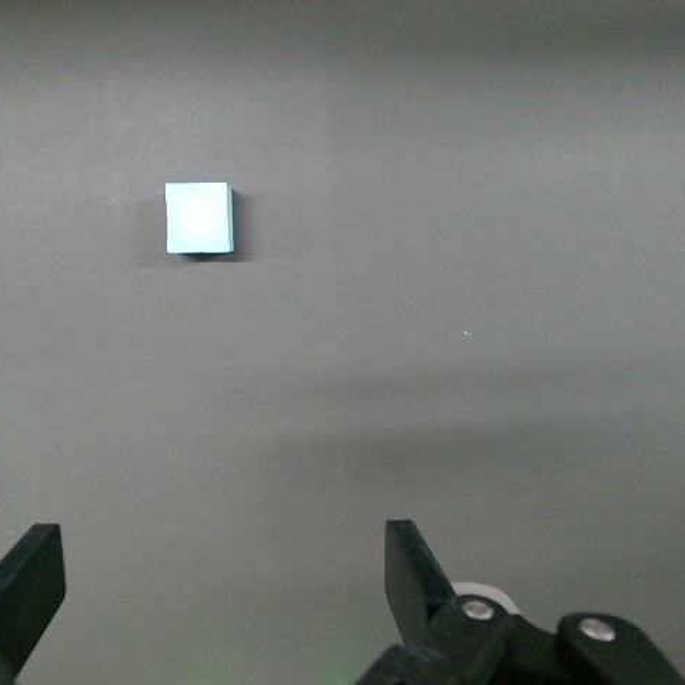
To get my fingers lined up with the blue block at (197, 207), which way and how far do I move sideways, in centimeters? Left: 4.9 centimeters.
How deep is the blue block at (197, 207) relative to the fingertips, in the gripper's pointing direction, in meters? 0.358 meters.
